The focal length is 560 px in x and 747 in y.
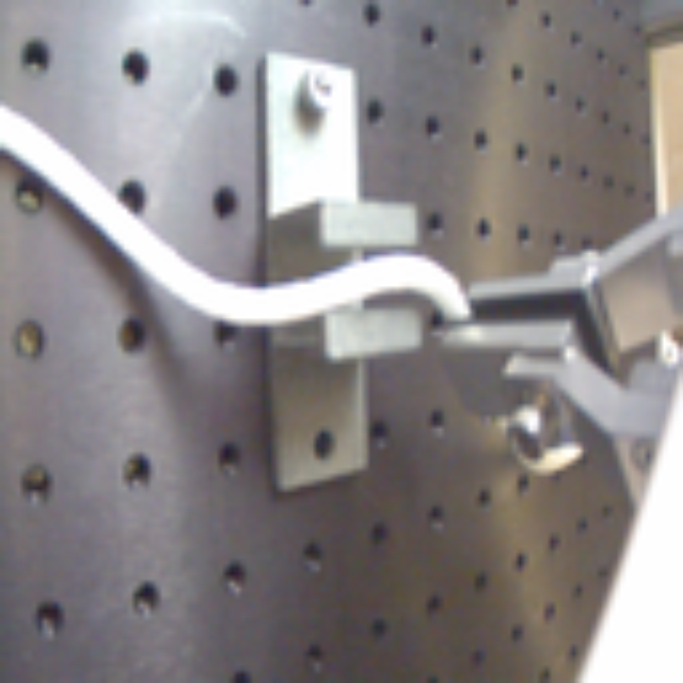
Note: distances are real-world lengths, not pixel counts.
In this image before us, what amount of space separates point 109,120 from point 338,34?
0.07 m

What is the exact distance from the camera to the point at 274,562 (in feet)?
0.50

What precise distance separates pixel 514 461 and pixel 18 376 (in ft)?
0.57

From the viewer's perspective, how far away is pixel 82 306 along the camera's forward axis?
120 mm

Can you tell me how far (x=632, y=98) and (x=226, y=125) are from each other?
0.24 metres

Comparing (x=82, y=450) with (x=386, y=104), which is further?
(x=386, y=104)

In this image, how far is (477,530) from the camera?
0.658 ft

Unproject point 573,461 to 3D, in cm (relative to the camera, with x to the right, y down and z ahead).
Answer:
(10.2, 3.9, 23.8)

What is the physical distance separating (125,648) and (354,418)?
7.9 centimetres

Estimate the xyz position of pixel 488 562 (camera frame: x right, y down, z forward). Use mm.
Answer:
(54, 63, 205)

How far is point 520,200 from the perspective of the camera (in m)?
0.21

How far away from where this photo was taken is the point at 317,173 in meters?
0.15

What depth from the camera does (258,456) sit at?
0.15 metres

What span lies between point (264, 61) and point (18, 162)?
6.7 cm

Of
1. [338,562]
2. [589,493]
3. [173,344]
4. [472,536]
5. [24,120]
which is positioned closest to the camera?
[24,120]

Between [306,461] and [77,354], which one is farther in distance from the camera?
[306,461]

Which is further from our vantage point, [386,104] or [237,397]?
[386,104]

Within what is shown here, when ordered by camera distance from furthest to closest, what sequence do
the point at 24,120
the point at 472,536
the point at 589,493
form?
the point at 589,493, the point at 472,536, the point at 24,120

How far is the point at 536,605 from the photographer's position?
22.7 cm

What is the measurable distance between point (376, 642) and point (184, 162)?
12.5 centimetres

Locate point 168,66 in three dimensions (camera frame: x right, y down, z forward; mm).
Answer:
(-45, -53, 129)

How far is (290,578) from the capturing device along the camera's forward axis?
6.07 inches

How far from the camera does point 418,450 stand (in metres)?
0.18
